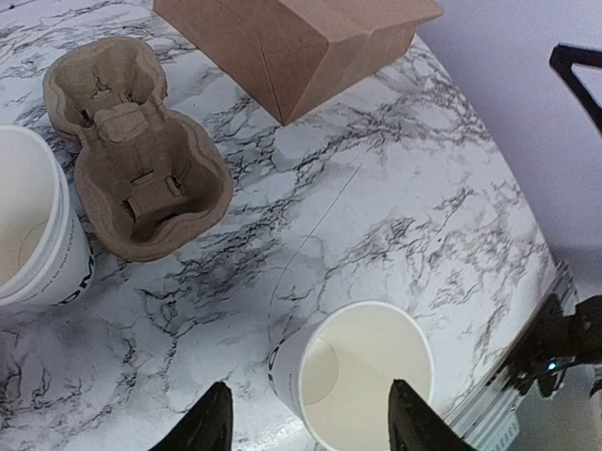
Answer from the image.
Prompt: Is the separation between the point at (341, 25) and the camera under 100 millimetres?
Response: No.

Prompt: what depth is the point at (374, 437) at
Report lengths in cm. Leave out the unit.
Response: 15.1

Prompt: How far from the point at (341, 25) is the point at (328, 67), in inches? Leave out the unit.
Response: 1.6

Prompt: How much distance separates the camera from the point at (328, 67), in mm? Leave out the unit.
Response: 259

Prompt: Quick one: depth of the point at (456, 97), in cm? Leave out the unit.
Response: 49.4

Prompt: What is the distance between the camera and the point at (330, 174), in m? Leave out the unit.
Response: 0.324

